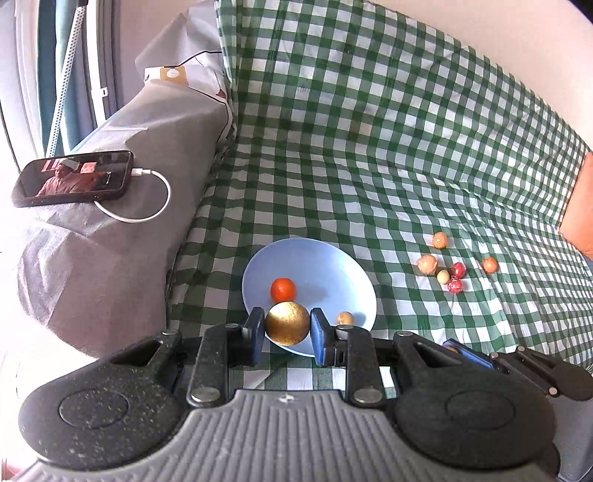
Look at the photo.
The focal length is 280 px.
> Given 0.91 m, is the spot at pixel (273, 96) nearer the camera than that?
yes
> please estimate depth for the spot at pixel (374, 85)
about 58.9 cm
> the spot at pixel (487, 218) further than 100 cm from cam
no
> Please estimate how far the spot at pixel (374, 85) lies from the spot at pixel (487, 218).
about 50.0 cm
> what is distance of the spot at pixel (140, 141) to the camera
about 30.9 cm
